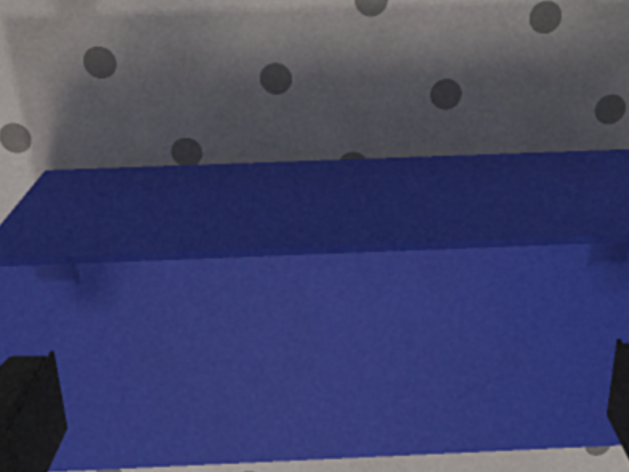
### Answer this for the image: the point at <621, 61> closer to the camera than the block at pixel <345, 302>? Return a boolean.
False

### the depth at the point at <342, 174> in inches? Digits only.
6.8

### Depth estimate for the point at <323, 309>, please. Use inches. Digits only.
5.8

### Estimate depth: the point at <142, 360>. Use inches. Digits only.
6.0

